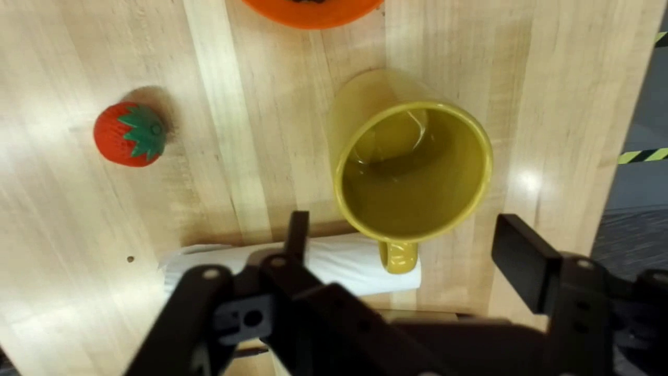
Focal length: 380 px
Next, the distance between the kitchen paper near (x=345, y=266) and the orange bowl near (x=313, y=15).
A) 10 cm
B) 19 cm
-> B
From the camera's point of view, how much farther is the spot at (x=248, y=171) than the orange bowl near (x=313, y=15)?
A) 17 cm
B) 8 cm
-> B
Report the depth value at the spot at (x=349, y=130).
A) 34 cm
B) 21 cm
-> B
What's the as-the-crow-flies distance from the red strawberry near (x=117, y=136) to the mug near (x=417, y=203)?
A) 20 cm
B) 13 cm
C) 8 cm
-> A
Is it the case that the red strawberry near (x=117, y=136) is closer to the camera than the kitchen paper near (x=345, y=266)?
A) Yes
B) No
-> A
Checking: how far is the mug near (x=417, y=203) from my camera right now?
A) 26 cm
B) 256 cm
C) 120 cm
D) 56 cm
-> A
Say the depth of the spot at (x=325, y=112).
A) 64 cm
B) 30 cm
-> B
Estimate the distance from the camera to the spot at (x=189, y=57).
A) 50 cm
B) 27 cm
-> B
